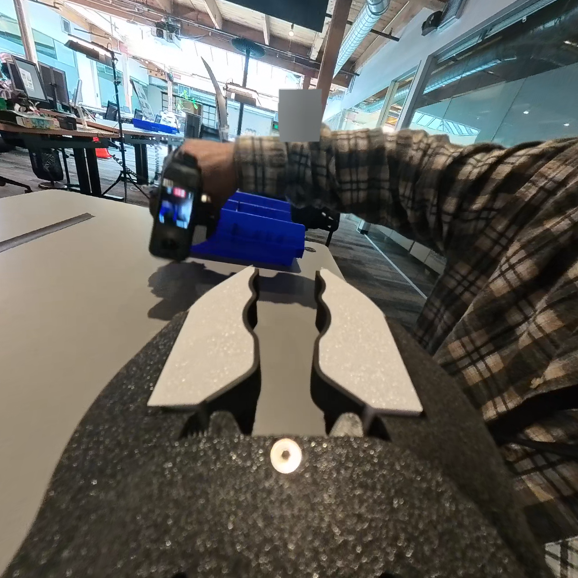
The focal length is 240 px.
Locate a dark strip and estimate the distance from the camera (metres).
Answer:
(45, 231), 0.442 metres

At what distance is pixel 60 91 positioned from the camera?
2.587m

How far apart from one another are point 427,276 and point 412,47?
3398 mm

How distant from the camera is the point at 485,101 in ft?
7.220

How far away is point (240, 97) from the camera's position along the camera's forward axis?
2.379 metres

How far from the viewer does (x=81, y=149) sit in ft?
8.217

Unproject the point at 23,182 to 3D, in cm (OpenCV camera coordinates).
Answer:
(-300.3, -121.3, 275.2)

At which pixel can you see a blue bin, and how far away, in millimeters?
(262, 232), 493 millimeters

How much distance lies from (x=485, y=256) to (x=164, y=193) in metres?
0.421

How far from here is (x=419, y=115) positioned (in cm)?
321.0

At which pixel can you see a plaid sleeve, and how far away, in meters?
(391, 174), 0.392 meters

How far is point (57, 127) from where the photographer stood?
1.886 metres

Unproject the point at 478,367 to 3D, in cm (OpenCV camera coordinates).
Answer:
(22.0, 9.1, 28.3)

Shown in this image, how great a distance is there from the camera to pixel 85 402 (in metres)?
0.207

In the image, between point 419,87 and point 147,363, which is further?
point 419,87

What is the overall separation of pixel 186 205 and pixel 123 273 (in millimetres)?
184

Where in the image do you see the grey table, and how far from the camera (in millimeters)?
(77, 297), 314 millimeters

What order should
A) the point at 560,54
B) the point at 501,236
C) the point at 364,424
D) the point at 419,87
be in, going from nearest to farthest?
the point at 364,424
the point at 501,236
the point at 560,54
the point at 419,87

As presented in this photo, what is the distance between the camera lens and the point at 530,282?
267mm

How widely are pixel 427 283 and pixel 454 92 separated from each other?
2080mm

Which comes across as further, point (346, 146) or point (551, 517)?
point (346, 146)
